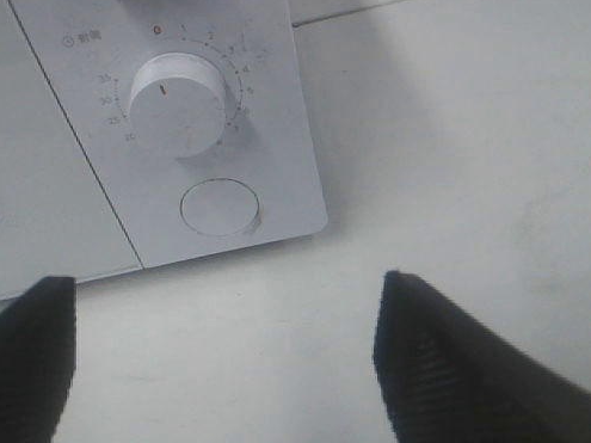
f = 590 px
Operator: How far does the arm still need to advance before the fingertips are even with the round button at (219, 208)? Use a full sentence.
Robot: In the gripper's forward direction, the gap from the tips to the round button at (219, 208) measures 14.3 centimeters.
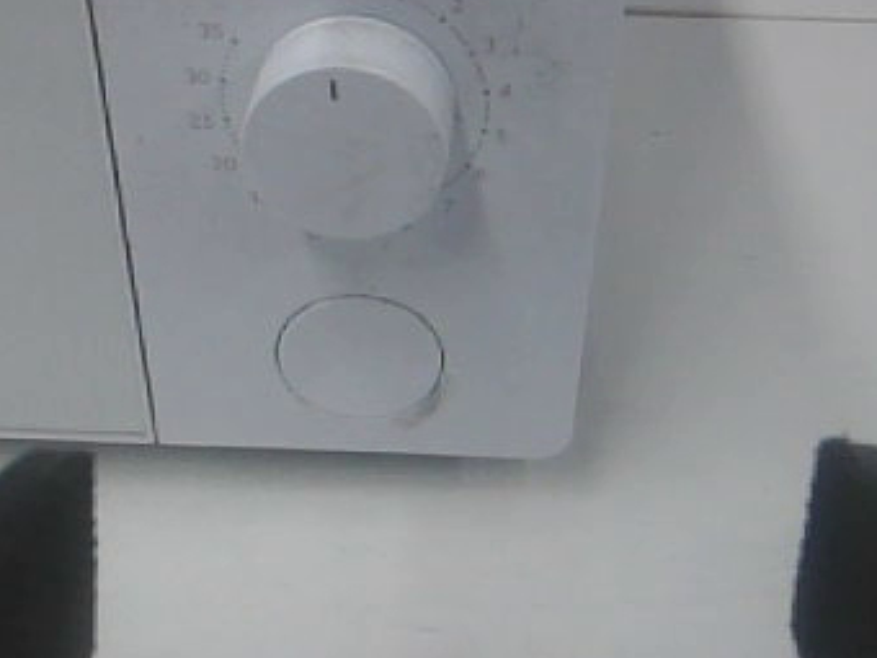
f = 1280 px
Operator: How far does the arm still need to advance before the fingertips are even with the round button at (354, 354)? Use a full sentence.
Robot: In the gripper's forward direction, the gap from the tips to the round button at (354, 354) measures 14.1 centimeters.
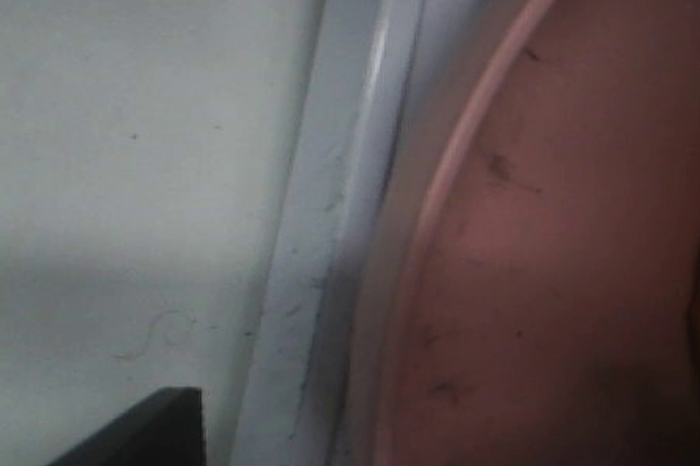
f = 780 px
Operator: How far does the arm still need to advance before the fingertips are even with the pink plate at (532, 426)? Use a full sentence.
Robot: In the gripper's forward direction, the gap from the tips to the pink plate at (532, 426) measures 3.9 centimeters.
